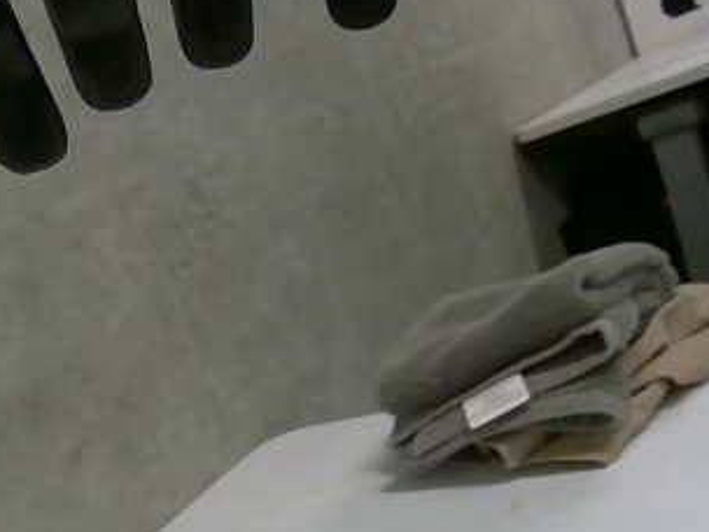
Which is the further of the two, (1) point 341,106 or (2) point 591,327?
(1) point 341,106

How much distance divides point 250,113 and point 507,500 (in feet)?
2.189

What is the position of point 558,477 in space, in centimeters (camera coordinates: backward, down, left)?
(-61.0, 14.4, -13.9)

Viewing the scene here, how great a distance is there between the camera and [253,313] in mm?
1041

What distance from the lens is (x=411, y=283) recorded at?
134.7 centimetres

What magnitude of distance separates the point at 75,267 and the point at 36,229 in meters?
0.049

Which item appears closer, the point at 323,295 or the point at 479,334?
the point at 479,334

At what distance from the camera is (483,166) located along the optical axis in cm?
166.2

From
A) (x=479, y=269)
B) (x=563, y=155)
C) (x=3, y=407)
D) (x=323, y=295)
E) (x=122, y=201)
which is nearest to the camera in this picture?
(x=3, y=407)

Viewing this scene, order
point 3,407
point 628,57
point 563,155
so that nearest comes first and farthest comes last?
point 3,407 → point 563,155 → point 628,57

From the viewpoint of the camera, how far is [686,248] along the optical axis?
5.641 feet

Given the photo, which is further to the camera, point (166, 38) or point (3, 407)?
point (166, 38)

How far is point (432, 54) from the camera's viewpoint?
1.594 m

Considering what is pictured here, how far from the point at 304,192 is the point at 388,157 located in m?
0.240

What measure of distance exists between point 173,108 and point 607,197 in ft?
3.906

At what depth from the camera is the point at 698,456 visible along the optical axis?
1.837 feet

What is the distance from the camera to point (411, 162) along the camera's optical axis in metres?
1.438

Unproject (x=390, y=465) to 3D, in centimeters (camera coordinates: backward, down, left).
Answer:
(-76.0, 16.9, -3.1)

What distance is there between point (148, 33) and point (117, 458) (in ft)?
1.505

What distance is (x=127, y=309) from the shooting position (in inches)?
35.04

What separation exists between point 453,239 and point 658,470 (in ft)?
3.117

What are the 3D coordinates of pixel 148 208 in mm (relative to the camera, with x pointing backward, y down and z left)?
(-947, -56, 208)

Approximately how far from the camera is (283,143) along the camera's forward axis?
1173 millimetres
